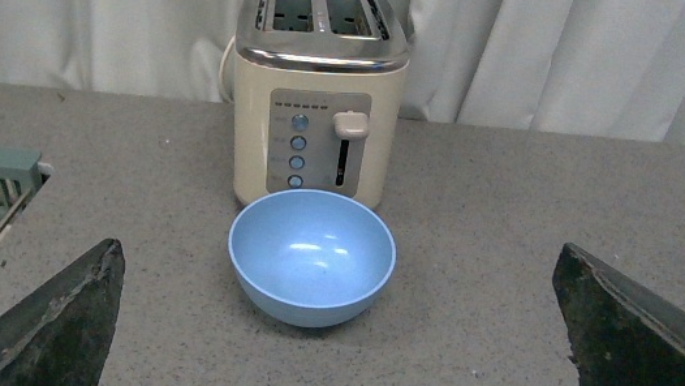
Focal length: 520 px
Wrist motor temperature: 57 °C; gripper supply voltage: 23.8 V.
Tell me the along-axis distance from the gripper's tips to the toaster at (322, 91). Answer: About 318mm
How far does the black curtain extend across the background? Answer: The curtain in the background is white rather than black, and it extends across the full width of the view.
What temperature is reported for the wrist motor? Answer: 57 °C
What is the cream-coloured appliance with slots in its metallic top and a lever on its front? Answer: It is a toaster.
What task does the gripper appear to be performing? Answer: The open gripper appears to be approaching a light blue bowl, possibly in order to pick it up.
